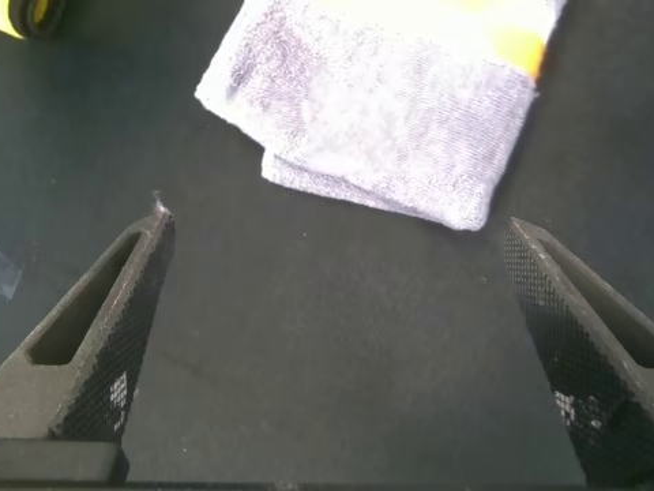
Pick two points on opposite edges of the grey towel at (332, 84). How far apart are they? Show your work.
Physical size ≈ 16.8 cm
Endpoints: (215, 55), (518, 131)
Apparent size = √((518 − 215)² + (131 − 55)²) = 312 px
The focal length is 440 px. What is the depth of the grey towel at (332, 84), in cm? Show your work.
Distance from the camera = focal length × physical size ÷ apparent size = 440 × 16.8 ÷ 312 = 23.7 cm
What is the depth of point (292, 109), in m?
0.245
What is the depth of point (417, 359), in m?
0.290
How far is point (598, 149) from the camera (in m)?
0.269
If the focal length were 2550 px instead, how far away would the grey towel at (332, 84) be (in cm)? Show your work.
Distance from the camera = focal length × physical size ÷ apparent size = 2550 × 16.8 ÷ 312 = 137.3 cm
